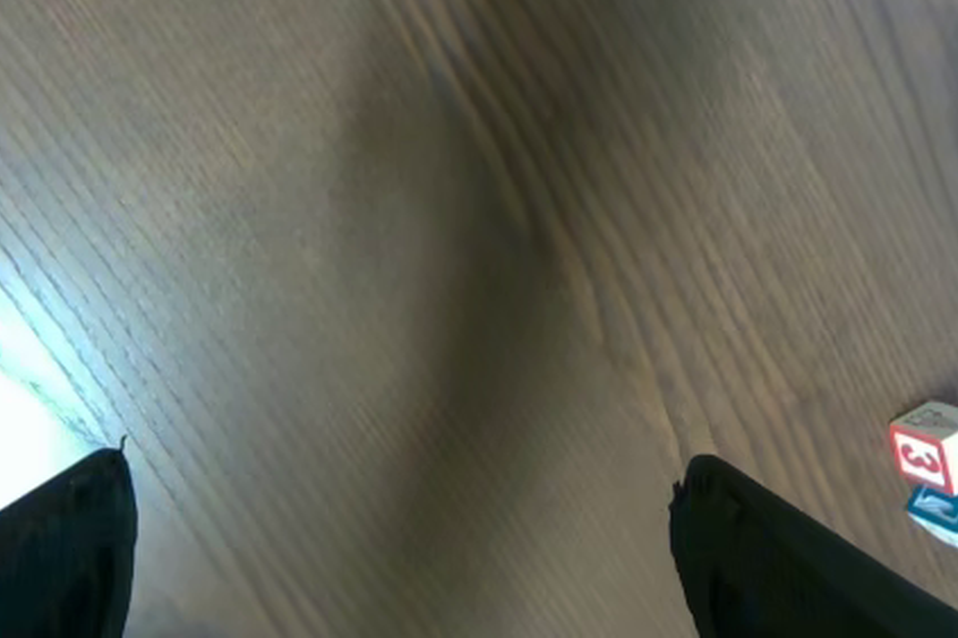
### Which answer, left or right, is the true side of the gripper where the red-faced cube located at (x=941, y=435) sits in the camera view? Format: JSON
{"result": "right"}

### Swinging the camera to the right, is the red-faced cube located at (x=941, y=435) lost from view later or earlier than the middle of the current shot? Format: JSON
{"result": "later"}

